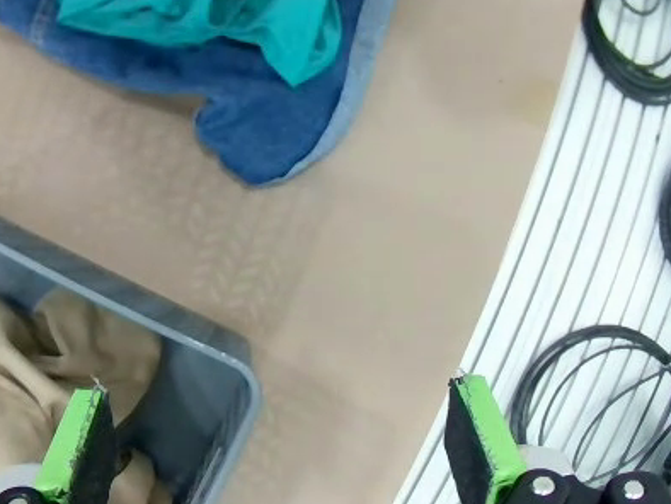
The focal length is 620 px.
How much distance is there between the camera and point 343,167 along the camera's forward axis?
18.46 inches

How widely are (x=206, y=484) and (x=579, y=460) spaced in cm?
46.4

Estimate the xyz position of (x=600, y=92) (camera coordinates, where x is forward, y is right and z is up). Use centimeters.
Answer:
(63.6, 30.1, 17.0)

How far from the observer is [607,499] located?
9.5cm

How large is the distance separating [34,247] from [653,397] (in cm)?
66.6

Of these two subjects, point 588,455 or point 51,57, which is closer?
point 51,57

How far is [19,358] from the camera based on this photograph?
13.07 inches

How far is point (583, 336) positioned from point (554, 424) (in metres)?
0.102

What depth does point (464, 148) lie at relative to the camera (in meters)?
0.476

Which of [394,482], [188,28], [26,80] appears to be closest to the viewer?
[188,28]

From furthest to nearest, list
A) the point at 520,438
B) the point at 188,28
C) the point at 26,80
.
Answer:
the point at 520,438, the point at 26,80, the point at 188,28

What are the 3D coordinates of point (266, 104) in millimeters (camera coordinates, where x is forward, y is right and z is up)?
(405, -45, 99)

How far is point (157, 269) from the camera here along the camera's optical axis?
1.509 feet

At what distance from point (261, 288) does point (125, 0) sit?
0.233 meters

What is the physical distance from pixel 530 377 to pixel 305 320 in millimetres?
300

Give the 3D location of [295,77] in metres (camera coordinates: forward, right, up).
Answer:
(0.404, -0.026, 0.117)

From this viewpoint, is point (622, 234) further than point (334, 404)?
Yes

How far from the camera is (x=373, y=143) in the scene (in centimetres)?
47.0

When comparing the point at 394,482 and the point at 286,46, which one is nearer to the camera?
the point at 286,46

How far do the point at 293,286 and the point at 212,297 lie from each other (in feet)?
0.206

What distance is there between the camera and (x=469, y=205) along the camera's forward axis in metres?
0.479

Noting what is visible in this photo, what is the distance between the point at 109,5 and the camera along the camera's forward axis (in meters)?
0.380

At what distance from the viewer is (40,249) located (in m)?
0.388
